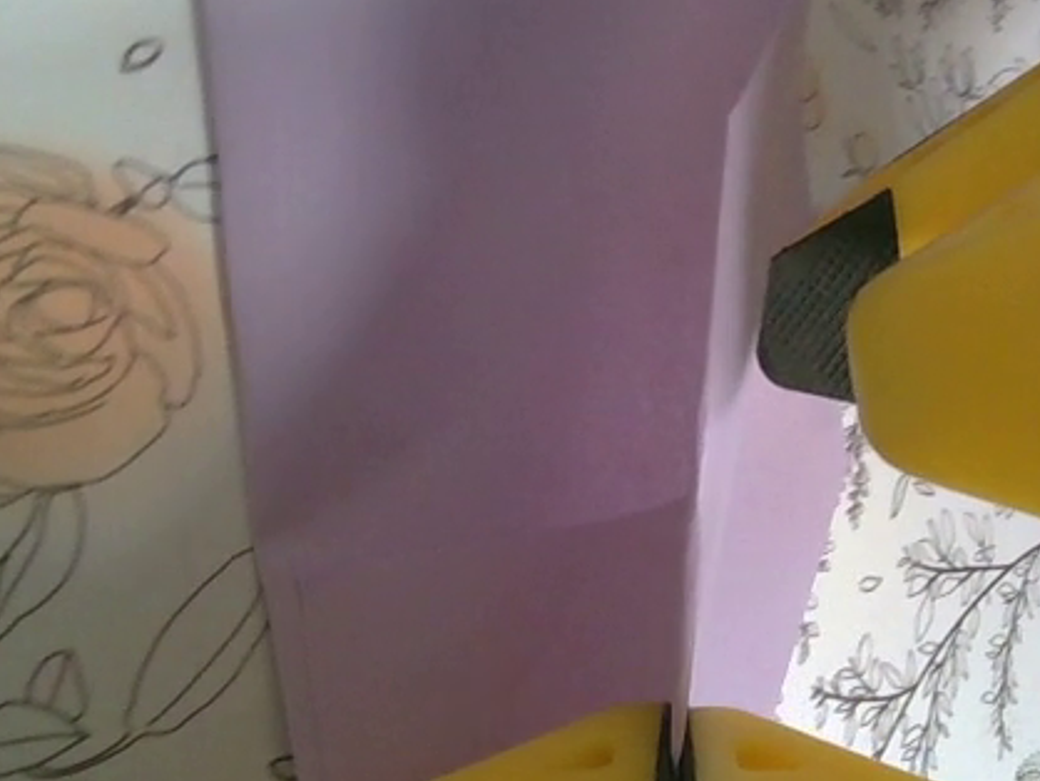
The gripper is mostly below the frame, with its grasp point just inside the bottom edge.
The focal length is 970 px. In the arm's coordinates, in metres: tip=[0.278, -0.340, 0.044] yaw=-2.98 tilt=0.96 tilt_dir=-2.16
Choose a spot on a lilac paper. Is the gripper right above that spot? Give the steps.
Lilac paper: pixel (491, 18)
Going straight down, the gripper lands at: (518, 723)
Offset right in the image ~ -0.010 m
Offset up in the image ~ 0.085 m
Image right, in the arm's axes = (cos(yaw), sin(yaw)) = (cos(-2.98), sin(-2.98)) = (-0.987, -0.161)
Image up, in the arm's axes = (-sin(yaw), cos(yaw)) = (0.161, -0.987)
Move = offset right * image right + offset up * image up = -0.010 * (-0.987, -0.161) + 0.085 * (0.161, -0.987) = (0.024, -0.082) m
New position = tip + move = (0.278, -0.340) + (0.024, -0.082) = (0.302, -0.422) m
Distance to move = sqrt(0.024**2 + (-0.082)**2) = 0.085 m
Lined up (within 0.02 m)? 0.085 >= 0.02, so no
